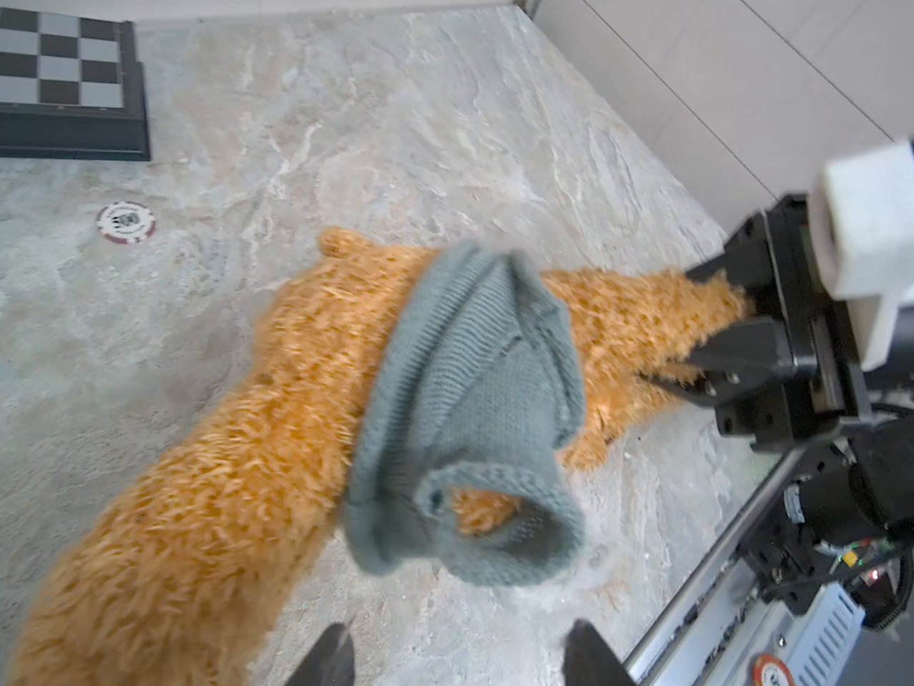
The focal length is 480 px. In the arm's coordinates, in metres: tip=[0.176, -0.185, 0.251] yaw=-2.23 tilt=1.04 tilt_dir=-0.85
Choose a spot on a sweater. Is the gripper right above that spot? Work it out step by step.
Sweater: at (464, 375)
Where the gripper would land: (331, 676)
Gap right in the picture ~ 0.013 m
Gap up in the picture ~ 0.075 m
Picture right, in the arm's axes = (cos(yaw), sin(yaw)) = (cos(-2.23), sin(-2.23)) = (-0.612, -0.790)
Picture up, in the arm's axes = (-sin(yaw), cos(yaw)) = (0.790, -0.612)
Move = gap right * picture right + gap up * picture up = 0.013 * (-0.612, -0.790) + 0.075 * (0.790, -0.612) = (0.051, -0.056) m
Target = tip + move = (0.176, -0.185) + (0.051, -0.056) = (0.227, -0.241) m
Length of the move = sqrt(0.051**2 + (-0.056)**2) = 0.076 m
Lined up (within 0.02 m)? 0.076 >= 0.02, so no
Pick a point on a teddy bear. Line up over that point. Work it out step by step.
Teddy bear: at (211, 511)
Where the gripper would land: (331, 676)
Gap right in the picture ~ -0.056 m
Gap up in the picture ~ 0.034 m
Picture right, in the arm's axes = (cos(yaw), sin(yaw)) = (cos(-2.23), sin(-2.23)) = (-0.612, -0.790)
Picture up, in the arm's axes = (-sin(yaw), cos(yaw)) = (0.790, -0.612)
Move = gap right * picture right + gap up * picture up = -0.056 * (-0.612, -0.790) + 0.034 * (0.790, -0.612) = (0.061, 0.023) m
Target = tip + move = (0.176, -0.185) + (0.061, 0.023) = (0.237, -0.162) m
Length of the move = sqrt(0.061**2 + 0.023**2) = 0.065 m
Lined up before the move (within 0.02 m)? 0.065 >= 0.02, so no
